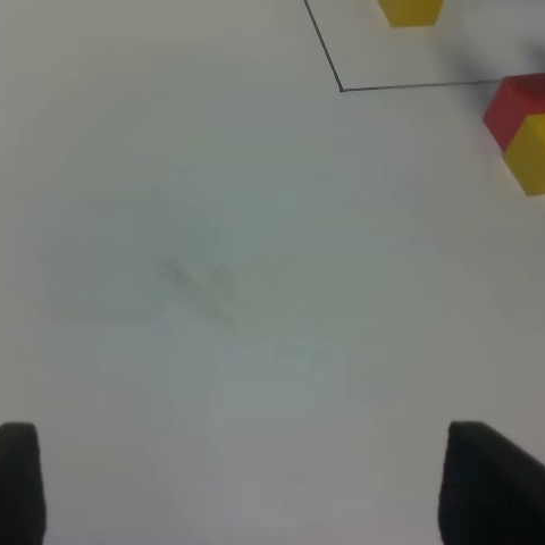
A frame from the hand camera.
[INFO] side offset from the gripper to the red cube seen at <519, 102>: 18.0cm right
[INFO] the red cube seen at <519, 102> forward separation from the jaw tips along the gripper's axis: 34.1cm
